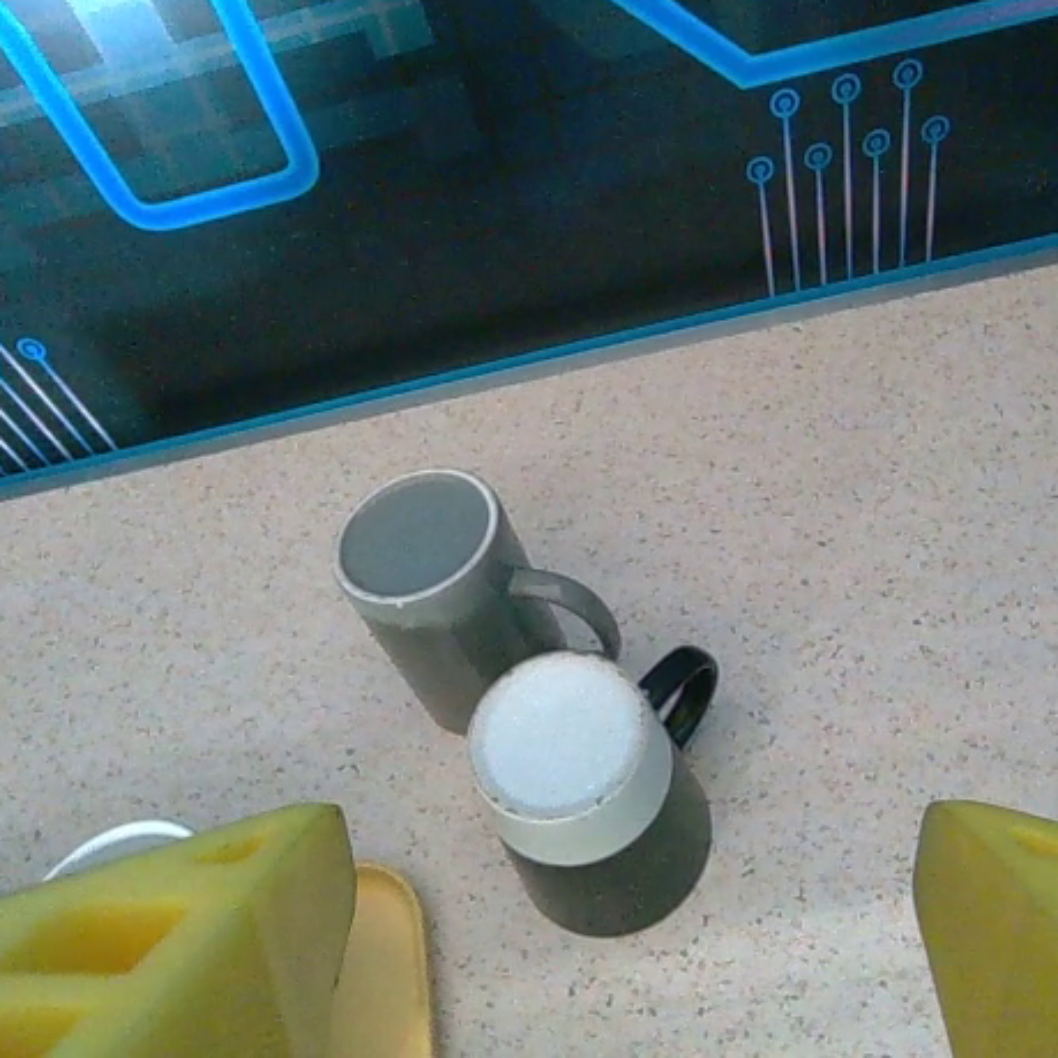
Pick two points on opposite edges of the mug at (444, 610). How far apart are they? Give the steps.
True span ≈ 7.3 cm
Opposite edges: (387, 651), (524, 554)
Span in pixels = √((524 - 387)² + (651 - 554)²) = 168 px
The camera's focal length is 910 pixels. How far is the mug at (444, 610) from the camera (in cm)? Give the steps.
Distance = focal length × true span / span in pixels = 910 × 7.3 / 168 = 39.5 cm
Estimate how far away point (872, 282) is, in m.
0.628
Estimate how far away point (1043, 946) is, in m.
0.067
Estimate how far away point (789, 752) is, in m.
0.409
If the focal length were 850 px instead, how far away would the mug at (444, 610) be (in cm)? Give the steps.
Distance = focal length × true span / span in pixels = 850 × 7.3 / 168 = 36.9 cm
